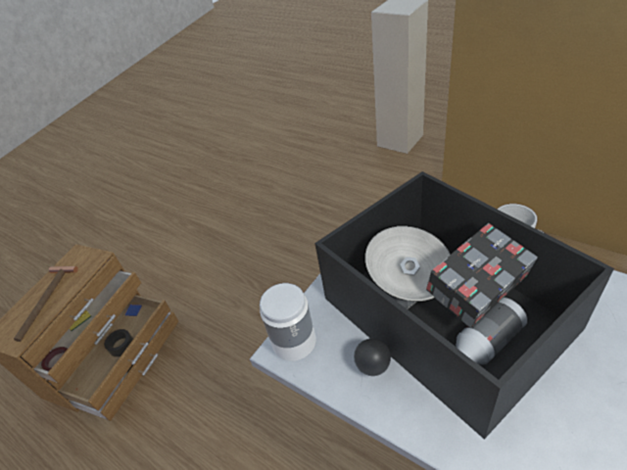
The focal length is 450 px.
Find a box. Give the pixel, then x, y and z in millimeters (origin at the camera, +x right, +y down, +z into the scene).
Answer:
(479, 274), at (283, 68, 761)

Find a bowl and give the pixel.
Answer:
[393, 255]

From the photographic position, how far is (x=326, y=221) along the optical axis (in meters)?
2.465

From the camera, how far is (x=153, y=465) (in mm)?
1640

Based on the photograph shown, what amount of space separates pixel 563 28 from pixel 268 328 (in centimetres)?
155.4

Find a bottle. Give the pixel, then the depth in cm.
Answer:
[492,331], 77.7 cm

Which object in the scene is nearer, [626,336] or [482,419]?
[482,419]

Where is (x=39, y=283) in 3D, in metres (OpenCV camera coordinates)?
(-1.089, 0.194, 1.803)

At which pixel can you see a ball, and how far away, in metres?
(372, 356), 0.779 metres

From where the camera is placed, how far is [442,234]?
39.63 inches

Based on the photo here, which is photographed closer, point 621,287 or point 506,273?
point 506,273

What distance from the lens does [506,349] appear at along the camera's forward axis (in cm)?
81.9

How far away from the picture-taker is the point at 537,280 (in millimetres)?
848

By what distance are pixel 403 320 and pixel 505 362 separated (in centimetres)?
23.2

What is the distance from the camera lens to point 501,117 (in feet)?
6.382

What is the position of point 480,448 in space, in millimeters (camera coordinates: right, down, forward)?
(264, 339, 706)

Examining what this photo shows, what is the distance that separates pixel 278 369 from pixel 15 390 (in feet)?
5.555

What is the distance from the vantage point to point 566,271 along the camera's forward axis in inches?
30.76

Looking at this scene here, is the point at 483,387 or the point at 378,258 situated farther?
the point at 378,258

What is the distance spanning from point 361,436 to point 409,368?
94.1 cm

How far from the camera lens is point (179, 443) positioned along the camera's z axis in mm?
1686
